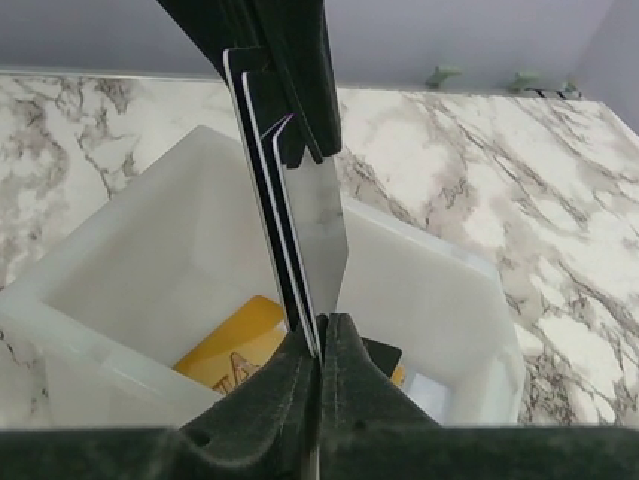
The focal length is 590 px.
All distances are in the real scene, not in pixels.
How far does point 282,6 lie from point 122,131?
273 millimetres

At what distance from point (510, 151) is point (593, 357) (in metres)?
0.20

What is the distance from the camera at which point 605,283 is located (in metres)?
0.38

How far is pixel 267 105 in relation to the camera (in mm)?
125

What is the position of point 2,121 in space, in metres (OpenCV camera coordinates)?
(-0.184, -0.069, 0.348)

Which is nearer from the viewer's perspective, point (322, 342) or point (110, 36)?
point (322, 342)

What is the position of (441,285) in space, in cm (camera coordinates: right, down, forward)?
(5.2, 1.9, 24.4)

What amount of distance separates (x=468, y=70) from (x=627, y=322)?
322 mm

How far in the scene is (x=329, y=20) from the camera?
49.4 centimetres

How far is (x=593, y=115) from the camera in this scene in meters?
0.57

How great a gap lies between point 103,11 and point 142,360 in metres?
0.34

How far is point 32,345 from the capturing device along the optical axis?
0.25 meters

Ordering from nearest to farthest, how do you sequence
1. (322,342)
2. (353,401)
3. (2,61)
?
(353,401), (322,342), (2,61)

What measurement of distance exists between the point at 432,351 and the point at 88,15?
34.2 cm

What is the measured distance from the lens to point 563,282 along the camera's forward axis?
371mm

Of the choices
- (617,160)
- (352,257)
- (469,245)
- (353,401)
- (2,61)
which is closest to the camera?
(353,401)

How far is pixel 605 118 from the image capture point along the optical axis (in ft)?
1.86

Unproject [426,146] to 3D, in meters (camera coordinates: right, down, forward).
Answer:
(0.082, -0.071, 0.445)

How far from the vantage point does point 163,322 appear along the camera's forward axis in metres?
0.28

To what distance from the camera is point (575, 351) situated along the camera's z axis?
0.33 m

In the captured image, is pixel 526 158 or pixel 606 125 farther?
pixel 606 125

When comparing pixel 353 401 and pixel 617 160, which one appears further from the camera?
pixel 617 160

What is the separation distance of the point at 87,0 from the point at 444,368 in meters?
0.35
